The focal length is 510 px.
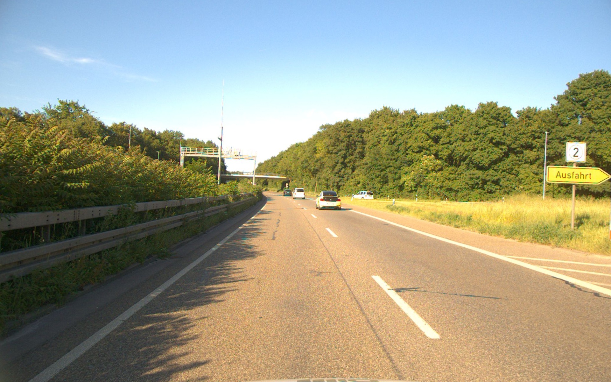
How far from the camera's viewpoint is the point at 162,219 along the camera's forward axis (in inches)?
555

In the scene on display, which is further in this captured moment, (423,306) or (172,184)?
(172,184)

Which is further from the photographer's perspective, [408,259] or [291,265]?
[408,259]

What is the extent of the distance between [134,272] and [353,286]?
426 cm

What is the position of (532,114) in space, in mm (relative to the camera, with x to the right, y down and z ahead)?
(31855, -10058, 73695)

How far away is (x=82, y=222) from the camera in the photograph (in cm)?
821

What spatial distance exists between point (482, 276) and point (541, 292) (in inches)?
58.8

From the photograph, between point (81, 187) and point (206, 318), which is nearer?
point (206, 318)

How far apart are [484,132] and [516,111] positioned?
6.35 metres

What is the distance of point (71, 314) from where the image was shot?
6.42 meters

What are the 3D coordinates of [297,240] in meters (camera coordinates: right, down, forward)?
(-0.41, 1.55, 16.05)

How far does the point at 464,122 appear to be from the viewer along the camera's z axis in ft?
259

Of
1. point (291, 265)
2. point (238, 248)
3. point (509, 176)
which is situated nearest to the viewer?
point (291, 265)

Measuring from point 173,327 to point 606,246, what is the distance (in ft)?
37.9

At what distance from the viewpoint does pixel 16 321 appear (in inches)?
224

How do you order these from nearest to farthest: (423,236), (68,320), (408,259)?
(68,320) < (408,259) < (423,236)

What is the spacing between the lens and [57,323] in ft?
19.7

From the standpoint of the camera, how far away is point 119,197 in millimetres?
10127

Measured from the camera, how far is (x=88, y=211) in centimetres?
871

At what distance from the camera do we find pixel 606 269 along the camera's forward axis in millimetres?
10728

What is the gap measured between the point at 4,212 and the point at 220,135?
2759 cm

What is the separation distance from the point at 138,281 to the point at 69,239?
4.87ft

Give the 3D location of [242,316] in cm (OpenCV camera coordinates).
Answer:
(-85, 153, 640)
